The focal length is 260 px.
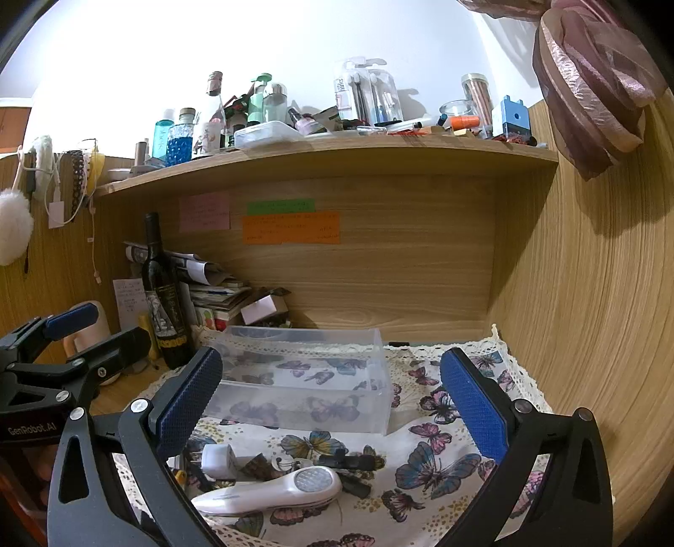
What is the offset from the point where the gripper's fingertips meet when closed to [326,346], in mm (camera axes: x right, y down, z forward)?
(-8, 80, 306)

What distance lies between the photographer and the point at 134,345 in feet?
0.343

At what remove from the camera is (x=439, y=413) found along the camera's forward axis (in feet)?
0.983

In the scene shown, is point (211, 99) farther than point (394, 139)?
Yes

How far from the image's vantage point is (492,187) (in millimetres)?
418

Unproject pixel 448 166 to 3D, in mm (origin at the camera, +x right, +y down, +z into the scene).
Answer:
(179, -172, 340)

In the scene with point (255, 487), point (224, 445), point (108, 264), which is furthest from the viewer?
point (108, 264)

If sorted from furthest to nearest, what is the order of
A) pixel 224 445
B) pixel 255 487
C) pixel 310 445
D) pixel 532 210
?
pixel 532 210
pixel 310 445
pixel 224 445
pixel 255 487

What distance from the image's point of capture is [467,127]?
0.251 meters

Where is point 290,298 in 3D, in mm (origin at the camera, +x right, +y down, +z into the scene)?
(-85, 42, 549)

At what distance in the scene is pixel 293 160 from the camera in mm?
304

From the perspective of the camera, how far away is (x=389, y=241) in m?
0.487

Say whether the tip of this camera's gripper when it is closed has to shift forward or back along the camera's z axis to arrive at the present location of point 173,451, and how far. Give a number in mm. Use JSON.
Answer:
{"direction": "back", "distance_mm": 69}

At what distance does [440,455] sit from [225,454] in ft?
0.773

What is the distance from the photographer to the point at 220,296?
1.446ft

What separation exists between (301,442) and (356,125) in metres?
0.384

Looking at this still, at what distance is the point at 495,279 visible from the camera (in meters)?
0.444

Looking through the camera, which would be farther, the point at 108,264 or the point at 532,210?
the point at 108,264

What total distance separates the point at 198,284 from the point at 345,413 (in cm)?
38.0

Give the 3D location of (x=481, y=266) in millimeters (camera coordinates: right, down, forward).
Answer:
(306, -25, 464)

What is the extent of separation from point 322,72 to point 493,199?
0.446 metres

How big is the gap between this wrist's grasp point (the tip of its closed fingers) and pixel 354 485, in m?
0.191

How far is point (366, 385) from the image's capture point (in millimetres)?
381

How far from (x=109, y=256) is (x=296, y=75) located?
1.822 ft

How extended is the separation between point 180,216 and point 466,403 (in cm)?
65.0

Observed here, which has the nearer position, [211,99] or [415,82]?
[211,99]

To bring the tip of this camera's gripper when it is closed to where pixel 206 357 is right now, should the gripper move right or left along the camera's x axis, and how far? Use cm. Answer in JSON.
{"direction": "left", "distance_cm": 5.2}
